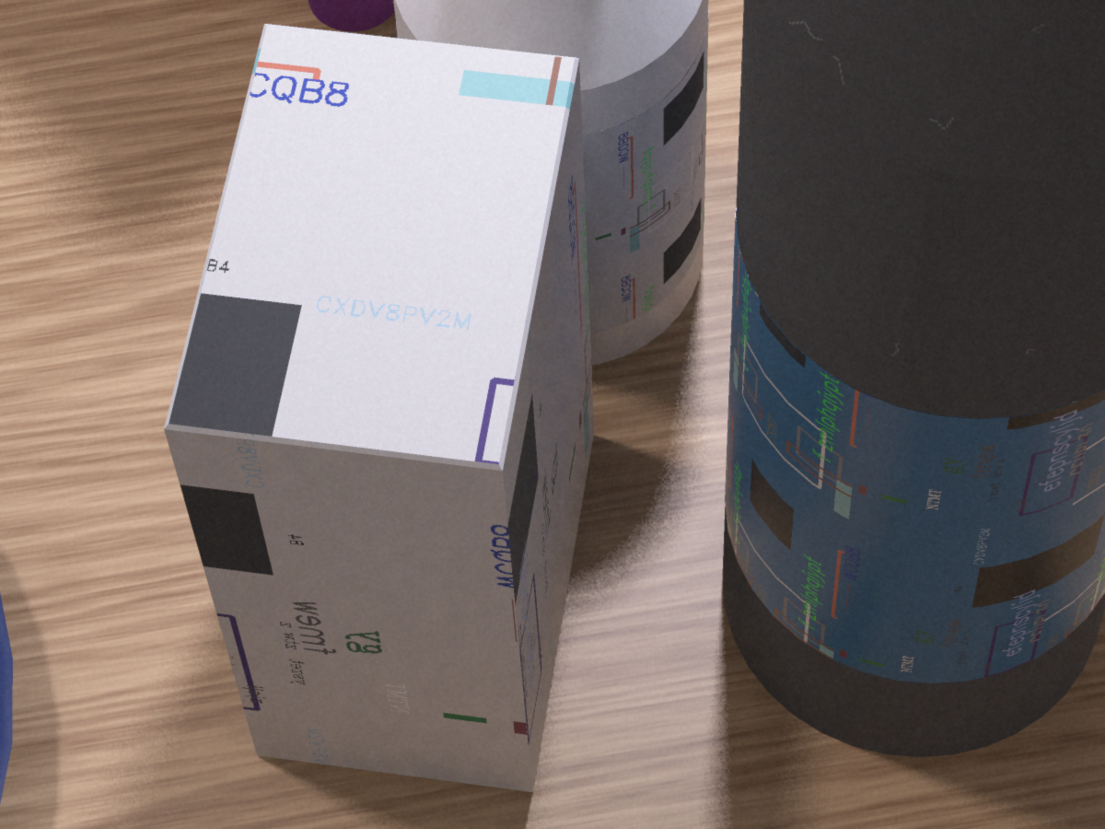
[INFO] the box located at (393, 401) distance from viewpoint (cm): 57
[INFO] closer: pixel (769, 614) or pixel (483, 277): pixel (483, 277)
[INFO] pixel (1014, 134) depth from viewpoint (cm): 49
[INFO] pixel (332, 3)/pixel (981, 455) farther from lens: pixel (332, 3)
